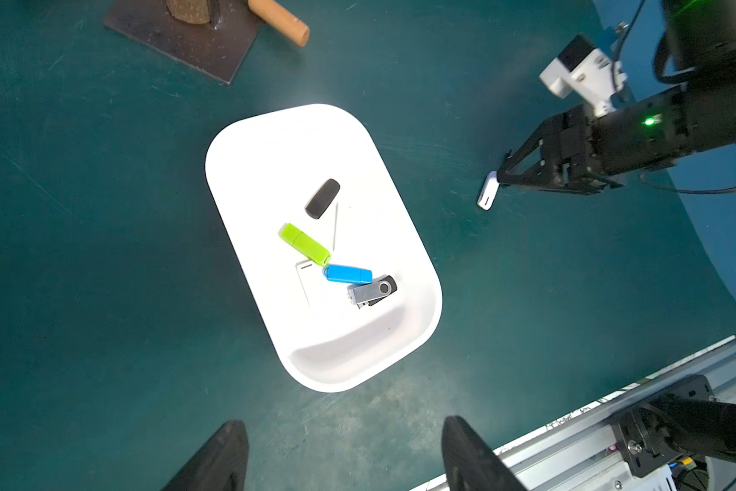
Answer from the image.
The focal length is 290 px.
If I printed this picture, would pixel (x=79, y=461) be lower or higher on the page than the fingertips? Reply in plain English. In the picture, pixel (x=79, y=461) appears lower than the fingertips.
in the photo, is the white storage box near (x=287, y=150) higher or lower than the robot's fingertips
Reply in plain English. The white storage box near (x=287, y=150) is higher in the photo.
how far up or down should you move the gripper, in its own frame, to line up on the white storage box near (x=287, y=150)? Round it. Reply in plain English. 4 centimetres up.
